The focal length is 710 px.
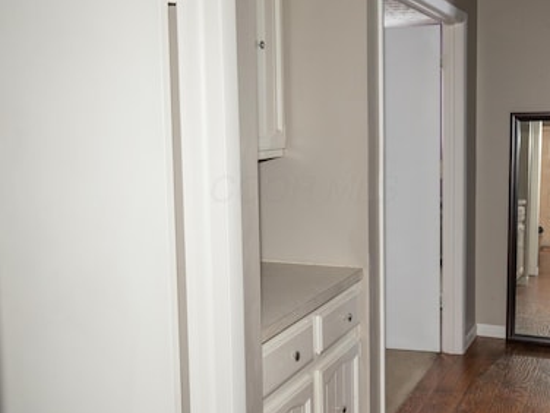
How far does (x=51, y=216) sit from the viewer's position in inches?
66.2

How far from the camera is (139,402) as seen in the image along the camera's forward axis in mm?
1648

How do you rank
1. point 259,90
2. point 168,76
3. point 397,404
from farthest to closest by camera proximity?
point 397,404 → point 259,90 → point 168,76

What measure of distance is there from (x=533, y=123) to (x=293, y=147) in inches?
84.0

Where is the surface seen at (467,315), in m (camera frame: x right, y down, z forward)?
(1.20, 0.68, 4.43)

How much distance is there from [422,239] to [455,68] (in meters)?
1.04

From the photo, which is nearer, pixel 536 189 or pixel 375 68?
pixel 375 68

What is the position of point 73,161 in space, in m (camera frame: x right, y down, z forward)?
(-0.46, -0.10, 1.65)

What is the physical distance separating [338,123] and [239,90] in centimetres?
115

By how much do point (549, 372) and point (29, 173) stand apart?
329 centimetres

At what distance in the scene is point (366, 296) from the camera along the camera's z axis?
279cm

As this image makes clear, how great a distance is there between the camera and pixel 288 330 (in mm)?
2169

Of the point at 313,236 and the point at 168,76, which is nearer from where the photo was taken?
the point at 168,76

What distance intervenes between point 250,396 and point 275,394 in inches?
14.4

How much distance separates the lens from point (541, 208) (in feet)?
14.1

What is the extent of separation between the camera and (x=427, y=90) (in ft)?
13.8

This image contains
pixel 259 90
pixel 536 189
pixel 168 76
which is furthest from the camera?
pixel 536 189

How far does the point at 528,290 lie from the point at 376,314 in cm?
197

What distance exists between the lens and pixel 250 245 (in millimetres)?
1727

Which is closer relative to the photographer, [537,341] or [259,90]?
[259,90]

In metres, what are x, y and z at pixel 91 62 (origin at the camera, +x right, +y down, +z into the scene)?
(-0.41, -0.32, 1.59)

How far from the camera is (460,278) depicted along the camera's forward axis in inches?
168

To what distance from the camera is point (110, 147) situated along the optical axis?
62.9 inches
